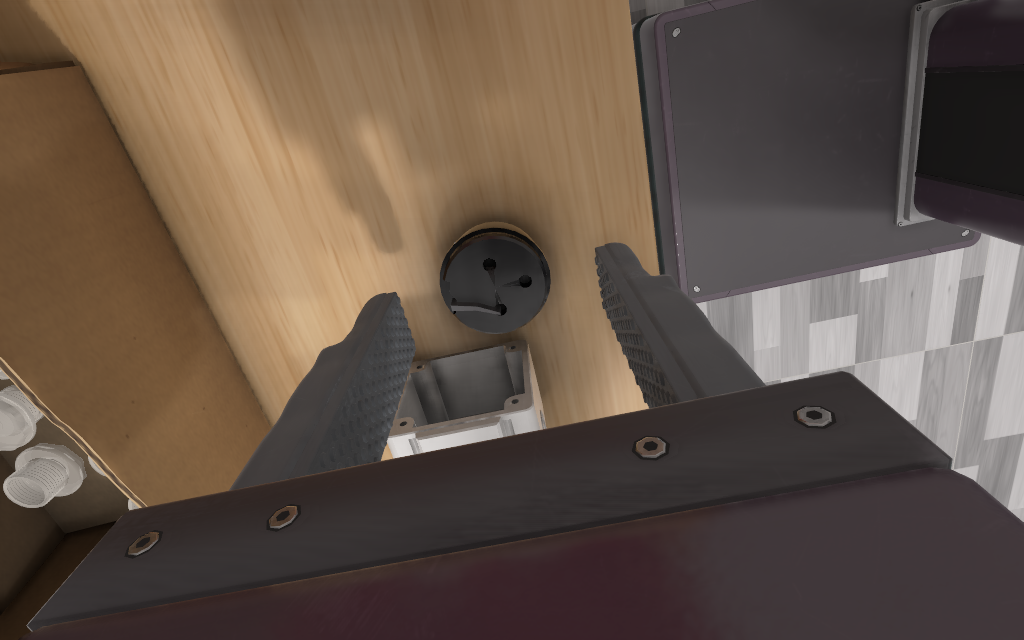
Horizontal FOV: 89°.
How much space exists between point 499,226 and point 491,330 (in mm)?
41

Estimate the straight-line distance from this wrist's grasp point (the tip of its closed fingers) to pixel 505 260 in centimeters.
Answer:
2.0

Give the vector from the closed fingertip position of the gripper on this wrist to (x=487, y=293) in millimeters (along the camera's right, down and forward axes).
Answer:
(-6, -3, 18)

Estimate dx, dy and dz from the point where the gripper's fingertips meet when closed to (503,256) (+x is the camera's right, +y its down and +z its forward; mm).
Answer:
(0, -17, 12)

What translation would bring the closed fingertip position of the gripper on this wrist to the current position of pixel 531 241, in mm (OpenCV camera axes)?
(11, -23, 16)

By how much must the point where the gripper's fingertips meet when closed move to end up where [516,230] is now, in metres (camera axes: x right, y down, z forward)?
(0.005, -0.027, 0.016)

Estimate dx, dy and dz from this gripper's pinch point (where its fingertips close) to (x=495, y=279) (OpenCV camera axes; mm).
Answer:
(-3, -9, 16)

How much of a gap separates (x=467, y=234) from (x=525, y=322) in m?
0.042

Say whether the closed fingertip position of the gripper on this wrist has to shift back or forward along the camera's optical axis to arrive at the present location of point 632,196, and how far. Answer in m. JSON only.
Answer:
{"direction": "forward", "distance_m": 0.031}

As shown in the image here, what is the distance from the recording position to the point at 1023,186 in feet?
1.781

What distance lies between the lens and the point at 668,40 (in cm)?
63.5

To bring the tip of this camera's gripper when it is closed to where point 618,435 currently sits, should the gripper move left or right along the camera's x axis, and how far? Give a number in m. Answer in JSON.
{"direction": "right", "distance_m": 0.018}

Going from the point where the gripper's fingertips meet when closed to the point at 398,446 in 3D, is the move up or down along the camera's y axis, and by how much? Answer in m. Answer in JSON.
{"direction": "down", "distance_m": 0.055}

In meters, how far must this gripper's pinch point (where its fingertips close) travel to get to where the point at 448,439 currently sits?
0.055

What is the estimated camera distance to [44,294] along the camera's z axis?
160 millimetres

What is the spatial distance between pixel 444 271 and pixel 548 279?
0.041 metres

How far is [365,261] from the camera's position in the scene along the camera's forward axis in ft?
0.743

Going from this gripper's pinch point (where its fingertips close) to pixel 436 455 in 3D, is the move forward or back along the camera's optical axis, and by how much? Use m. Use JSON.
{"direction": "back", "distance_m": 0.110}

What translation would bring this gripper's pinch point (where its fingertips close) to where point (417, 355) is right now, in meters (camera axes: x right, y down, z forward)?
(-0.041, 0.024, 0.060)

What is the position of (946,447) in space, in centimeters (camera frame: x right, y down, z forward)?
(100.5, 29.5, 120.6)
